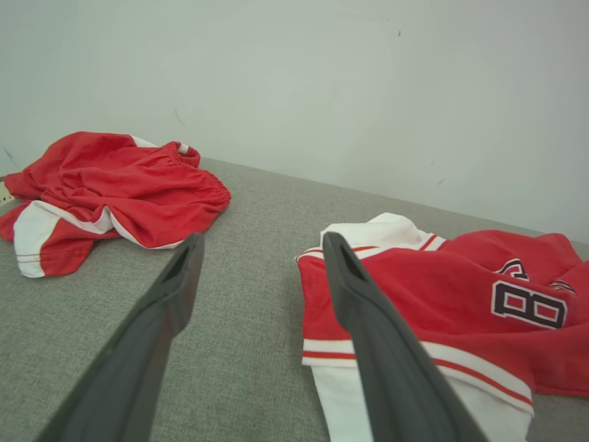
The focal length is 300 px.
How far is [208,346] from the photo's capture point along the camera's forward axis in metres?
0.189

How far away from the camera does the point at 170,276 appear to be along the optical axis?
0.083m

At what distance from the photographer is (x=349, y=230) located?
0.874 ft

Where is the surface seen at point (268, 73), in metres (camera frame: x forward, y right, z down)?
(0.543, -0.048, -0.273)

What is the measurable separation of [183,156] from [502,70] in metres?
0.556

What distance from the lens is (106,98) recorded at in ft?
1.846

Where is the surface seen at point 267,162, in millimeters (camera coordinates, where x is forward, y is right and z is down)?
(619, -56, -122)

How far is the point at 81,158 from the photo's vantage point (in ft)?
1.030

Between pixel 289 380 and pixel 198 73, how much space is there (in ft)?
1.806

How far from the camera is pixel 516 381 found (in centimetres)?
19.4

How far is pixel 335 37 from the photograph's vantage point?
517 mm

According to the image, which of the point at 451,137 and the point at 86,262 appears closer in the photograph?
the point at 86,262

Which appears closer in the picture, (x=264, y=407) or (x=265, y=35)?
(x=264, y=407)

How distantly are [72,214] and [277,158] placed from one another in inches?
16.95

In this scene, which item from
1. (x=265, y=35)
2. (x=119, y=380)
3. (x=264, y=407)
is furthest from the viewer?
(x=265, y=35)

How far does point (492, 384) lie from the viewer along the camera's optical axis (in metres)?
0.186

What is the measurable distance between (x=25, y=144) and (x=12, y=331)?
26.56 inches

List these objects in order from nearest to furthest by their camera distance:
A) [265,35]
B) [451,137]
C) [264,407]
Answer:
1. [264,407]
2. [265,35]
3. [451,137]

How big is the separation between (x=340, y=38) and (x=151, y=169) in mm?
418

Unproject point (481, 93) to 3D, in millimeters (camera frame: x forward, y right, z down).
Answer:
(554, 330, -226)

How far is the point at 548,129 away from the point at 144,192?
694mm

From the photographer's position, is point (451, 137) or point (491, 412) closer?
point (491, 412)

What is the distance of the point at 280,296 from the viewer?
0.232m
